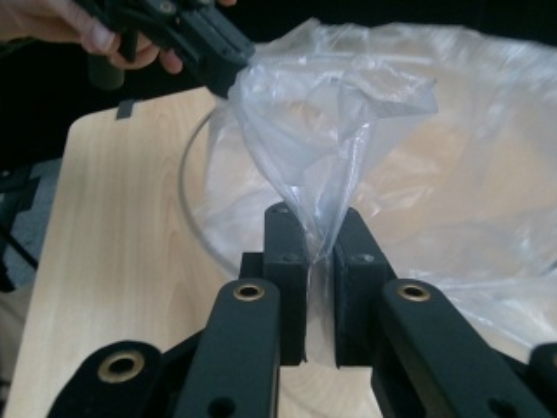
Q: The spot at (x=120, y=110) — depth?
A: 514 millimetres
Q: The spot at (x=105, y=296) — depth?
A: 315 millimetres
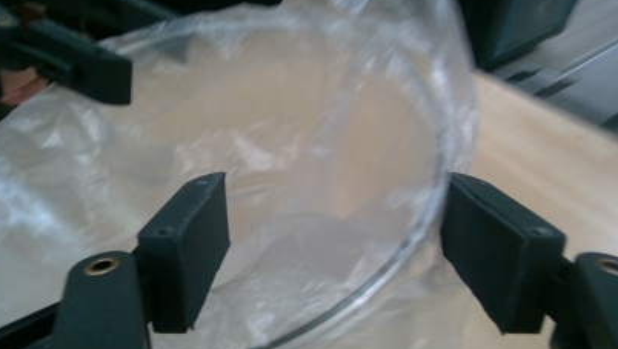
Q: The spot at (x=506, y=186) — depth?
A: 284 millimetres
Q: The spot at (x=506, y=76) — depth?
A: 1492 millimetres
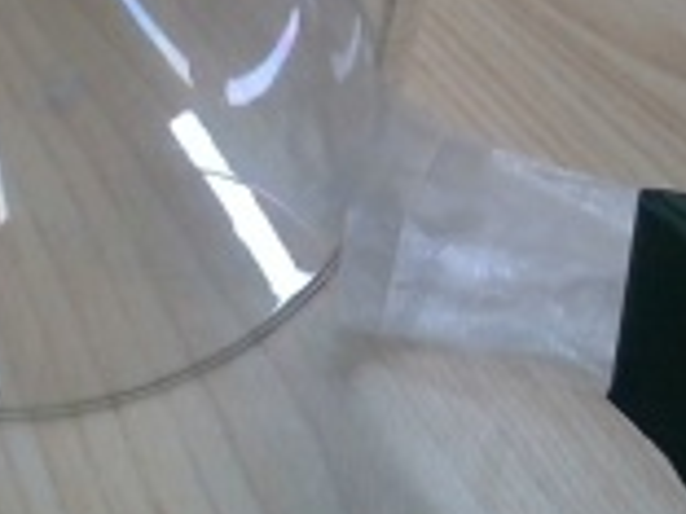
Q: The spot at (x=160, y=371) — depth?
A: 170 millimetres
Q: The spot at (x=332, y=410) — depth?
A: 168 millimetres
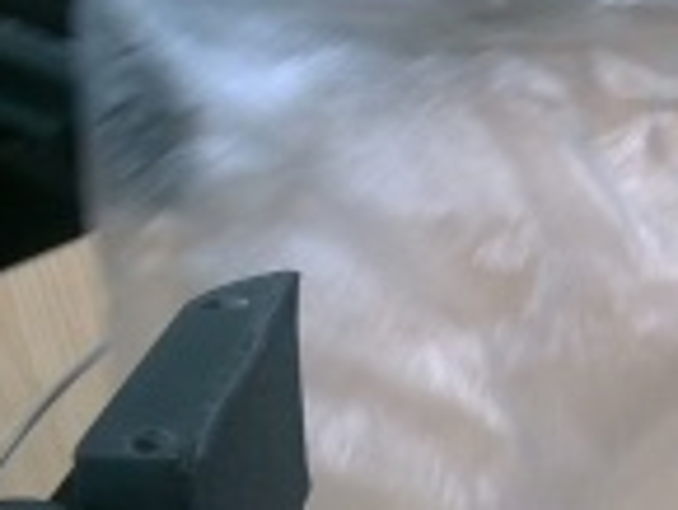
Q: The spot at (x=2, y=311) — depth?
A: 508 millimetres
Q: The spot at (x=198, y=376) — depth?
A: 81 millimetres
